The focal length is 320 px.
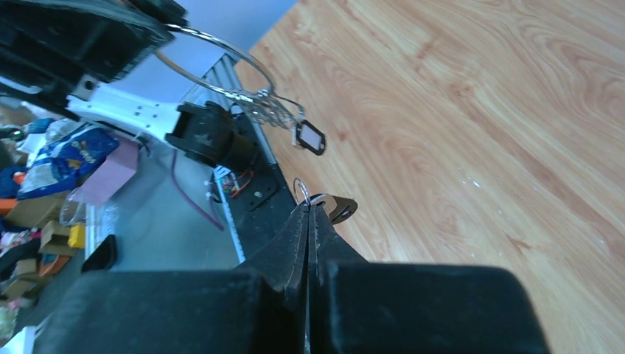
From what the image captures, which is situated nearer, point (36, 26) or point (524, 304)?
point (524, 304)

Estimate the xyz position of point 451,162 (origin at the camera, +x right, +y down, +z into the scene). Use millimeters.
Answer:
(170, -15, 378)

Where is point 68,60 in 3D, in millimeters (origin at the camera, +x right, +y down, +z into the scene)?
(-147, -70, 191)

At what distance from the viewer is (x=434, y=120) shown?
406 millimetres

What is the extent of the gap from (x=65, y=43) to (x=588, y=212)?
43.4cm

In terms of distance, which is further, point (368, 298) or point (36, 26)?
point (36, 26)

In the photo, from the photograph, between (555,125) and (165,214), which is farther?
(165,214)

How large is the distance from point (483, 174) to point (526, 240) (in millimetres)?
80

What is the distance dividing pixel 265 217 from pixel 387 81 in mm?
279

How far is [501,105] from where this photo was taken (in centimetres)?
36.6

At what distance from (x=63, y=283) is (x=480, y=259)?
9.984 feet

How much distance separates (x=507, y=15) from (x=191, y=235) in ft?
1.988

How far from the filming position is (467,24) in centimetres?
42.3

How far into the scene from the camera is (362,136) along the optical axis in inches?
18.06

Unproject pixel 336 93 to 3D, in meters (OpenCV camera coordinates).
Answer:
(0.044, -0.133, 0.513)

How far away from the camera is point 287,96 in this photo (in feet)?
1.884

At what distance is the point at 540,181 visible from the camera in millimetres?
322

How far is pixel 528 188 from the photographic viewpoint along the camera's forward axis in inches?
12.84

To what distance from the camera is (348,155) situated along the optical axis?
0.462m

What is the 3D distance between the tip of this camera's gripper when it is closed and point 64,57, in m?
0.176

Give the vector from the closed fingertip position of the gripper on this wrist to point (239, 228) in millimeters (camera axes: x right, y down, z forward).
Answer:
(-110, 71, 380)

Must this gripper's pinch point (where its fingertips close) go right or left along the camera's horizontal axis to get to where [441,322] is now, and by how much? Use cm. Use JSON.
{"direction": "right", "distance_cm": 1.9}

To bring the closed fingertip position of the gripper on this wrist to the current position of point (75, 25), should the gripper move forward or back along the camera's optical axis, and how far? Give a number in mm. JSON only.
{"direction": "forward", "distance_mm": 29}

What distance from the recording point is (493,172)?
1.143 feet

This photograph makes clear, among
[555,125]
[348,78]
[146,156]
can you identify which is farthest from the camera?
[146,156]

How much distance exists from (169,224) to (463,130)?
22.28 inches

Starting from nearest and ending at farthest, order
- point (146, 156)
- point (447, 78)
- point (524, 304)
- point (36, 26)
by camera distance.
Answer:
1. point (524, 304)
2. point (36, 26)
3. point (447, 78)
4. point (146, 156)
